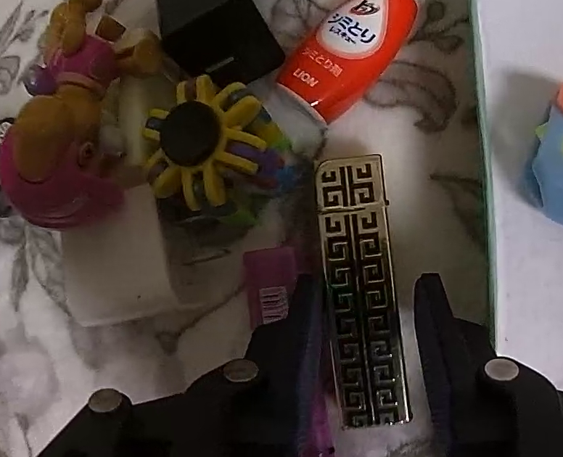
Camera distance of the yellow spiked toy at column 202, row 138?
Close to 112 mm.
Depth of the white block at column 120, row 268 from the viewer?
About 132 mm from the camera.
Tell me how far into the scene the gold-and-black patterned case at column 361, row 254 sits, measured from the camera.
The depth is 123 mm.
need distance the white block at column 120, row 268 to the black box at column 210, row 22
Just about 79 mm.
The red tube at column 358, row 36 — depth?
126 mm.
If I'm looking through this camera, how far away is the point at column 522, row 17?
Around 126 mm.
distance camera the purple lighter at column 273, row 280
That's 134 mm.
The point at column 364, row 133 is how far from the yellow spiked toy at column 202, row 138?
Estimated: 56 mm.
